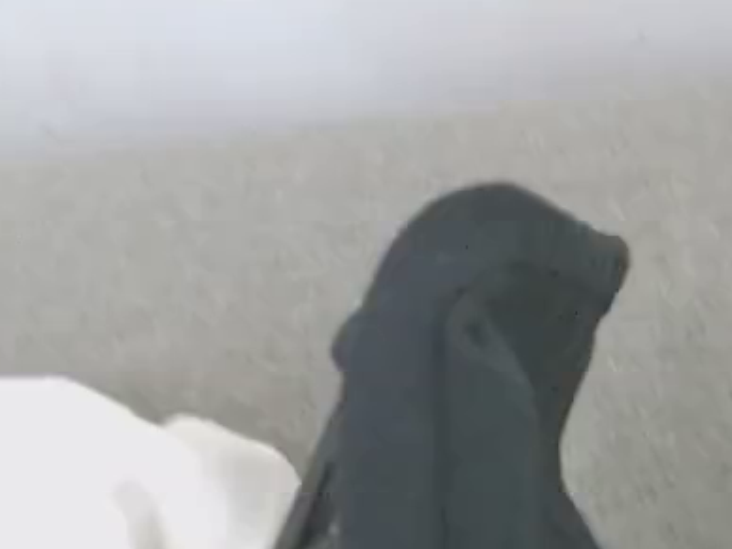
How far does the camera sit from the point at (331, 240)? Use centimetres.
approx. 29 cm
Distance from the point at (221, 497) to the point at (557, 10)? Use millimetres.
approx. 304 mm
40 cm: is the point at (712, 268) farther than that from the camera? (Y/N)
N
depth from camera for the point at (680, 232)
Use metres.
approx. 0.28 m
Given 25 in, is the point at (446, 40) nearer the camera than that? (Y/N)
Y
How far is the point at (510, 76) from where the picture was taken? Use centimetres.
approx. 45 cm
